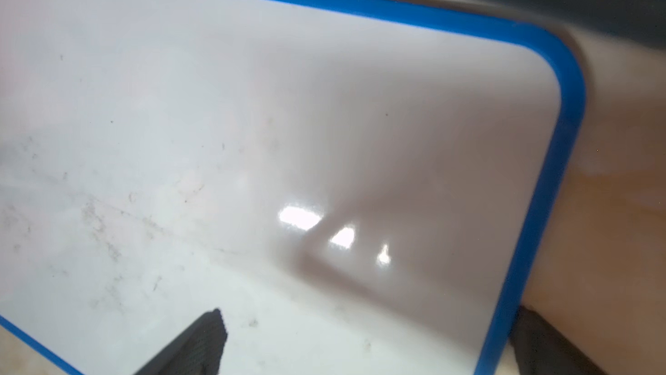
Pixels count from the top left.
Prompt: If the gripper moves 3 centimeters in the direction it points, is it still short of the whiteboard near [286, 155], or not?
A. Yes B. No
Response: A

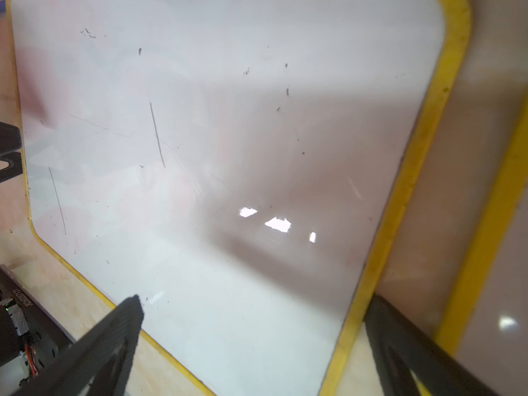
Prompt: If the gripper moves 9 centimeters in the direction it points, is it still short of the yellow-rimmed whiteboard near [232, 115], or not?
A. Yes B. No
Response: B

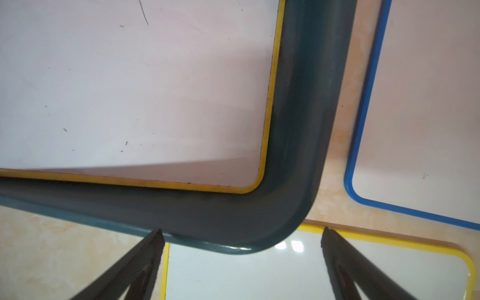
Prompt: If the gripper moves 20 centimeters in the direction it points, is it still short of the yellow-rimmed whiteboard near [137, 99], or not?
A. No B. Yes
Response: A

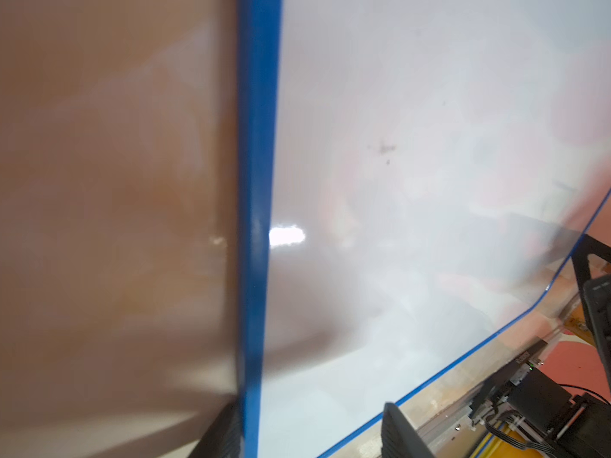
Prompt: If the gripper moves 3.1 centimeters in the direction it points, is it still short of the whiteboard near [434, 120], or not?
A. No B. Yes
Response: A

